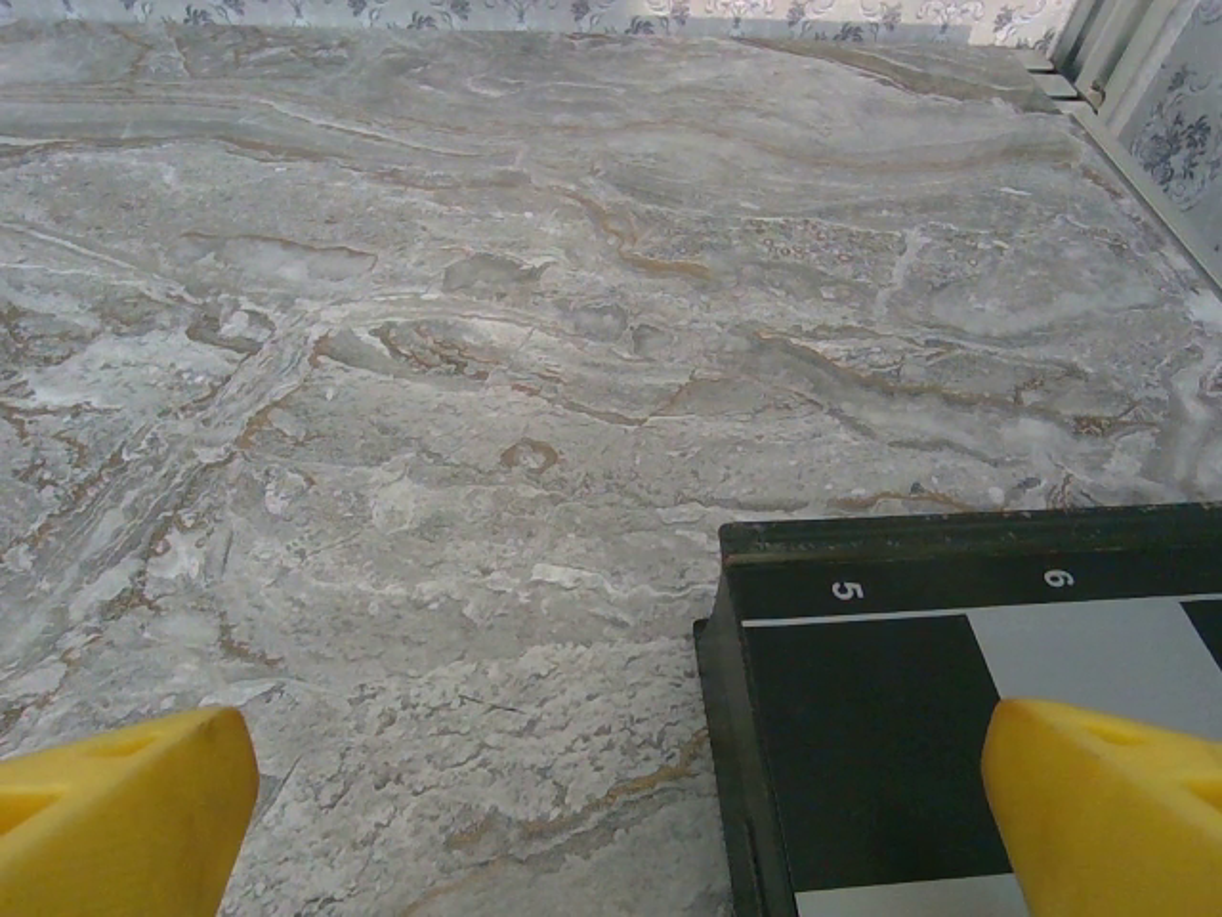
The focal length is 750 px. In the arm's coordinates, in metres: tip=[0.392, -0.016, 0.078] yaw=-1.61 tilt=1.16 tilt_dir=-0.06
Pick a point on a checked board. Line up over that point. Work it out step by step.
Checked board: at (917, 726)
Spot straight below the gripper: (610, 859)
Offset right in the image ≈ 0.047 m
Offset up in the image ≈ 0.010 m
Image right, in the arm's axes = (cos(yaw), sin(yaw)) = (cos(-1.61), sin(-1.61)) = (-0.039, -0.999)
Image up, in the arm's axes = (-sin(yaw), cos(yaw)) = (0.999, -0.039)
Move = offset right × image right + offset up × image up = 0.047 × (-0.039, -0.999) + 0.010 × (0.999, -0.039) = (0.008, -0.047) m
Target = tip + move = (0.392, -0.016) + (0.008, -0.047) = (0.400, -0.063) m
Distance to move = √(0.008² + (-0.047)²) = 0.048 m
Already lined up (within 0.02 m)? 0.048 ≥ 0.02, so no
